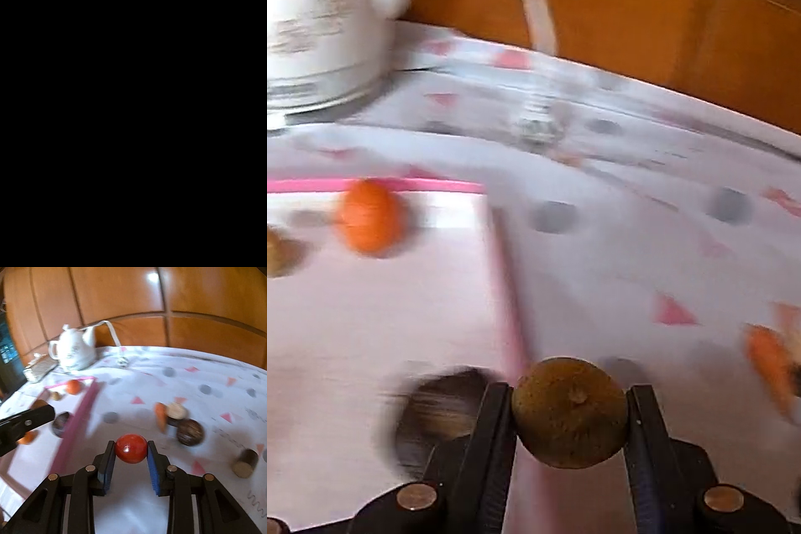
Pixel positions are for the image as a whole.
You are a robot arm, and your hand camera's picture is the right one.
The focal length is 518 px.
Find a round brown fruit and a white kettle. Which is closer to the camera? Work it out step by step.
Round brown fruit: pixel (569, 414), depth ~ 10.4 cm
White kettle: pixel (294, 5), depth ~ 29.2 cm
Compare the depths: 10.4 < 29.2
Closer to the camera: round brown fruit
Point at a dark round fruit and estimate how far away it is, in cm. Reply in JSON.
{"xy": [442, 409], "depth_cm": 17.2}
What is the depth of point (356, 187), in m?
0.244
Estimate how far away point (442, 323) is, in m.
0.239
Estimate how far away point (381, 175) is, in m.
0.309
